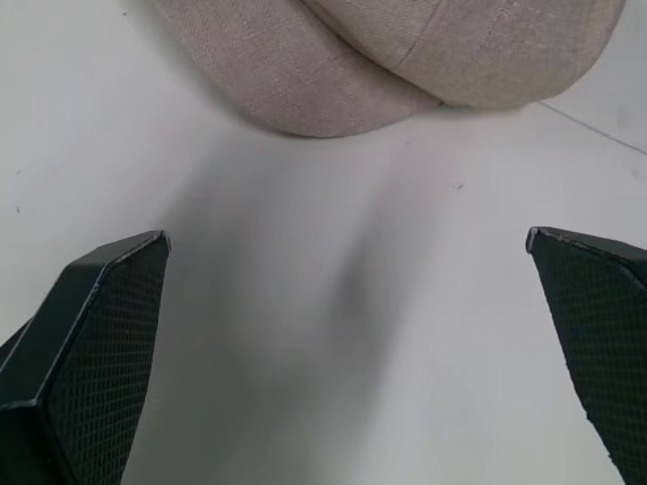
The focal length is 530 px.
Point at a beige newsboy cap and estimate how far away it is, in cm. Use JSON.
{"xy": [339, 16], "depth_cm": 17.8}
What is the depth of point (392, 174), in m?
0.21
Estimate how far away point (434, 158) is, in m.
0.22
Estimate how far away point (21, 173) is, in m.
0.17
